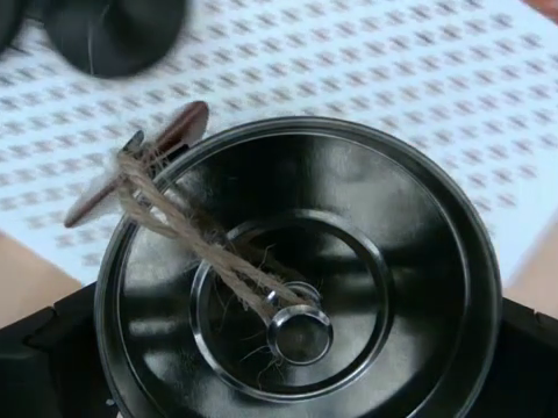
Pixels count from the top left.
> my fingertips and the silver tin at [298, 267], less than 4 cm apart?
Yep
